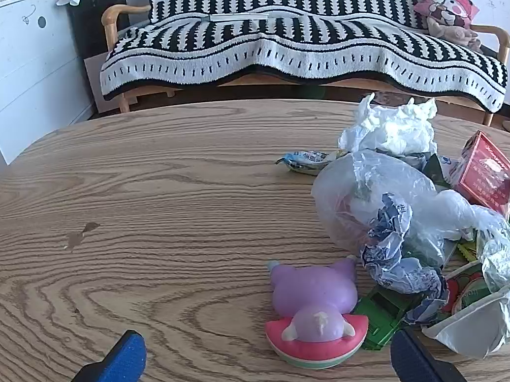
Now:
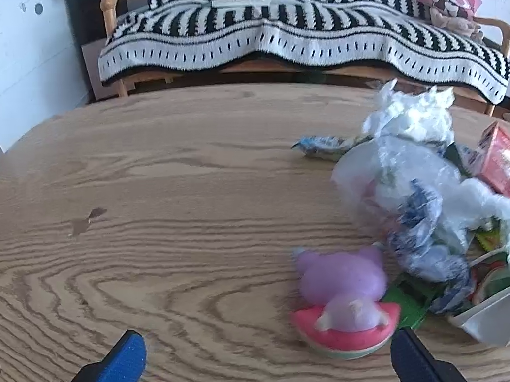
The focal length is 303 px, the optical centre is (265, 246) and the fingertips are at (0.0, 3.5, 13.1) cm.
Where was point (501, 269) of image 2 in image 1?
[481, 279]
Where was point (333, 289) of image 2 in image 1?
[301, 301]
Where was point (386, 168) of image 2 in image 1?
[361, 182]
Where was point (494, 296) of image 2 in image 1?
[468, 307]
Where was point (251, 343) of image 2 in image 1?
[226, 352]
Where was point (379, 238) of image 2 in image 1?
[354, 251]
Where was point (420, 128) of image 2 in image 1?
[399, 140]
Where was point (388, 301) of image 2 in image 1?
[357, 312]
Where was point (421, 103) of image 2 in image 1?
[399, 116]
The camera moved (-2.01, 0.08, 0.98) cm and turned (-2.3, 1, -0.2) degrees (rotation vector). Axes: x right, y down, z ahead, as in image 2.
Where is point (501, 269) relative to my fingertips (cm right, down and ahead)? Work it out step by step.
In image 1: (481, 279)
Lens distortion: too large to triangulate
Estimated depth ≈ 16.9 cm
Right of the camera ≈ 17.0 cm
Down from the camera ≈ 1.6 cm
Offset = (right, down, depth) - fingertips = (17.0, 1.6, 16.9) - (0.0, 3.5, 13.1) = (17.0, -1.9, 3.8) cm
Would closing now pinch that exact spot? no
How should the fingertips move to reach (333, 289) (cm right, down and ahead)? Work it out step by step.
In image 1: (301, 301)
Lens distortion: small
Without the rotation = (301, 301) rotated by (2.3, -1, 0.2) degrees = (295, 289)
Disparity in x = 295 - 333 = -38 px
Pixels from centre = 295 - 265 = 30 px
Depth = (focal length × move right - pixels from centre × move ahead) / disparity = (303 × (-2.01) - 30 × 0.98) / (-38) = (-609.03 - 29.4) / (-38) = -638.43 / (-38) = 16.8 cm
Right of the camera = (x - centre x) × depth / focal length = (333 - 265) × 16.8 / 303 = 3.8 cm
Down from the camera = (y - centre y) × depth / focal length = (289 - 246) × 16.8 / 303 = 2.4 cm
Offset = (right, down, depth) - fingertips = (3.8, 2.4, 16.8) - (0.0, 3.5, 13.1) = (3.8, -1.1, 3.7) cm
Would closing now pinch that exact spot? no
